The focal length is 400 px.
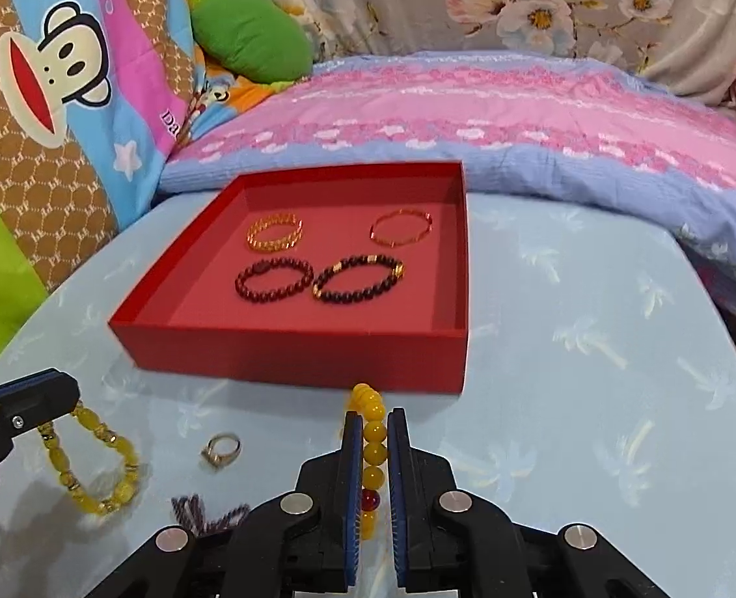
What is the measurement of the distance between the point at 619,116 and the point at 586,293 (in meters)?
0.530

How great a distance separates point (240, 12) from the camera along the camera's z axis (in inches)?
29.70

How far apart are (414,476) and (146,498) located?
193 millimetres

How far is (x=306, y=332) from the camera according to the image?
0.681 feet

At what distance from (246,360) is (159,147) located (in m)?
0.476

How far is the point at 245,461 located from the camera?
8.21 inches

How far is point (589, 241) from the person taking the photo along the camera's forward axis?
0.327 m

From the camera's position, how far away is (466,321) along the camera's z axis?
19.8 centimetres

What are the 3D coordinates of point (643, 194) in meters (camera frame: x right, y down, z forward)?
(0.290, -0.117, 0.346)

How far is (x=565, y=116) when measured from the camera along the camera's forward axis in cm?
54.9

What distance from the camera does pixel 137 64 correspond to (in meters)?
0.496

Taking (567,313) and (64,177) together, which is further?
(64,177)

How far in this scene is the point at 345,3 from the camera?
0.935 m

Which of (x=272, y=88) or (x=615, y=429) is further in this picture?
(x=272, y=88)

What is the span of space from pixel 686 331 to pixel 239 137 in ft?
2.083

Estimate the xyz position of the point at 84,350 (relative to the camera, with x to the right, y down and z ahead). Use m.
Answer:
(-0.259, 0.042, 0.300)

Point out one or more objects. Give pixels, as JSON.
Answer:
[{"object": "gold ring", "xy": [222, 449]}, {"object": "purple bead strand", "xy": [198, 513]}, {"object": "small-bead yellow bracelet", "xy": [372, 454]}]

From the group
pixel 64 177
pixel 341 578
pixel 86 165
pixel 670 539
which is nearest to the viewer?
pixel 341 578
